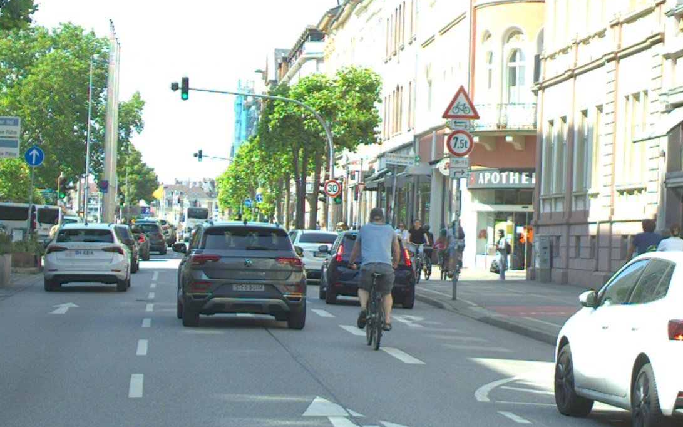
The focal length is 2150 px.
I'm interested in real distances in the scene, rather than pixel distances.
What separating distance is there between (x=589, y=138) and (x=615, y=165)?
118 inches

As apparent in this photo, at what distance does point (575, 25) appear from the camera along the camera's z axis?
63286 mm

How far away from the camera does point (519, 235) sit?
223 ft

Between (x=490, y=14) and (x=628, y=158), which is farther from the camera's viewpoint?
(x=490, y=14)

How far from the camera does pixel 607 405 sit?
18136 millimetres

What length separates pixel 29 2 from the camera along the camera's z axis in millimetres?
47516

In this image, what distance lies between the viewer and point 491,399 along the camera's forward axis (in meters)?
19.6

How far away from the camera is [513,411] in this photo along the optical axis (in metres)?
18.3

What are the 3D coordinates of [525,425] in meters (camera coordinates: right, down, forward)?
(1.45, 1.66, 16.89)

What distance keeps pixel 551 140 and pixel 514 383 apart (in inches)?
2176

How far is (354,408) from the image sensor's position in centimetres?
1749

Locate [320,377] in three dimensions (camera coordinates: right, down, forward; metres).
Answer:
(-0.20, 1.59, 20.89)

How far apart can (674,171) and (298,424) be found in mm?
33680

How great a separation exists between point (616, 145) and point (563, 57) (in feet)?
27.0

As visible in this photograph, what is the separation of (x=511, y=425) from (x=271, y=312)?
13631 mm

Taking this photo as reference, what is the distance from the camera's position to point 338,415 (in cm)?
1690

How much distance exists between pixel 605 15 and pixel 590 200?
4.99 meters

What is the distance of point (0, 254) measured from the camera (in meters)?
46.2

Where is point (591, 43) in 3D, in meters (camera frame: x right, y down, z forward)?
(6.96, -4.70, 59.79)
